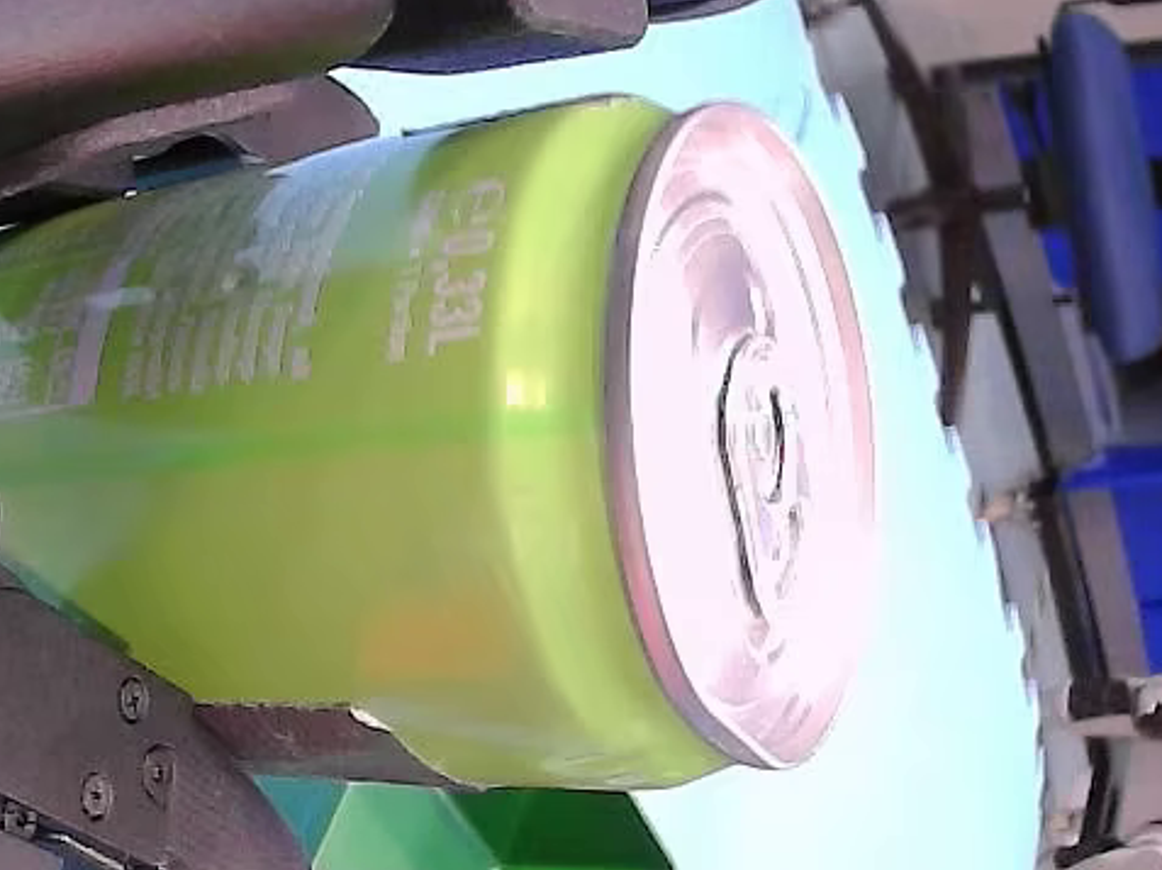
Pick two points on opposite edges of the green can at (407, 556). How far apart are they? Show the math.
Actual size ≈ 5.0 cm
Endpoints: (332, 152), (449, 777)
Size in the image = √((449 - 332)² + (777 - 152)²) = 636 px
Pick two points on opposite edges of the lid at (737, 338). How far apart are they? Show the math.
Actual size ≈ 5.0 cm
Endpoints: (730, 105), (751, 763)
Size in the image = √((751 - 730)² + (763 - 105)²) = 658 px
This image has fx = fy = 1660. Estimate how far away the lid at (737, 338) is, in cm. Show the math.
Depth = focal length · actual size / size in the image = 1660 · 5.0 / 658 = 12.6 cm
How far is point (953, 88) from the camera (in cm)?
226.8
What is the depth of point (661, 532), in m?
0.107
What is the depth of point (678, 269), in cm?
11.3
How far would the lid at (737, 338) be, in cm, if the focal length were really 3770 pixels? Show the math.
Depth = focal length · actual size / size in the image = 3770 · 5.0 / 658 = 28.6 cm
